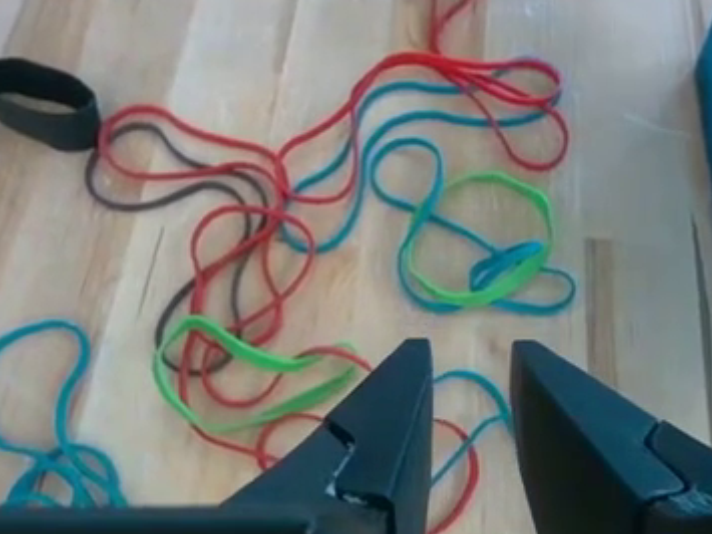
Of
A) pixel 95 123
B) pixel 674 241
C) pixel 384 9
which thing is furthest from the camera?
pixel 384 9

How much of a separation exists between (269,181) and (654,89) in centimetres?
17.1

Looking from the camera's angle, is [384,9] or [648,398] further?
[384,9]

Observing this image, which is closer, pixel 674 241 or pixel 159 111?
pixel 674 241

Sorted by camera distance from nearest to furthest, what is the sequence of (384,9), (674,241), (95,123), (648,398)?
(648,398)
(674,241)
(95,123)
(384,9)

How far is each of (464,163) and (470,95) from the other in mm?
34

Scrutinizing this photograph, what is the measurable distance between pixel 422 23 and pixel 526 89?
0.058 meters

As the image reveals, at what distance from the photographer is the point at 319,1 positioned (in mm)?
302

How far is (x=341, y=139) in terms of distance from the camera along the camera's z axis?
0.273 meters

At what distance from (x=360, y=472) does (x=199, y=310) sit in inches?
7.57

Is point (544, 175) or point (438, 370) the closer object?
point (438, 370)

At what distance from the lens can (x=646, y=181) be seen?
0.257 meters

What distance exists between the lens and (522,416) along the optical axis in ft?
0.318

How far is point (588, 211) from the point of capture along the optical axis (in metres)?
0.254

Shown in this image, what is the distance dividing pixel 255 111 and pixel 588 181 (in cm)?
14.2

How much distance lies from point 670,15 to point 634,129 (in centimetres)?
6.8

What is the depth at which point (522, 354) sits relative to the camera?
0.100m

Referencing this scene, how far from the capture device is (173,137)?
0.278 m

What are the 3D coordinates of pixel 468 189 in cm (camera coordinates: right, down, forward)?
(4.6, -3.1, 26.1)

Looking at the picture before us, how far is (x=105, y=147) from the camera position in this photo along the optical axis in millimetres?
276

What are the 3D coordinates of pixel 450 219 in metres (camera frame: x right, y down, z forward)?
(0.038, -0.019, 0.256)

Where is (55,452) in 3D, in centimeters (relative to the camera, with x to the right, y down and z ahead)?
(-10.1, 6.3, 23.2)

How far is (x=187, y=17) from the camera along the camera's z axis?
0.992ft
